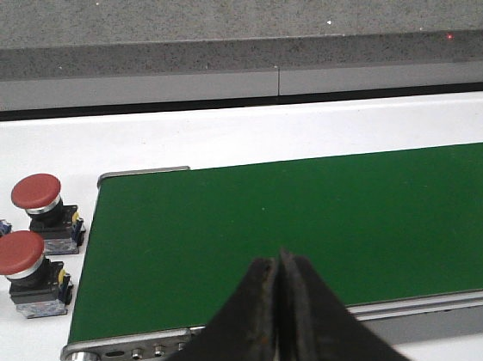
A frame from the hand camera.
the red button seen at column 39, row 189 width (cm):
3.7
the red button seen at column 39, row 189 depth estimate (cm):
35.1
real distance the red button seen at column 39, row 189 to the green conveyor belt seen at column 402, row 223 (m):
0.298
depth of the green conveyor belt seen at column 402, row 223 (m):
0.337
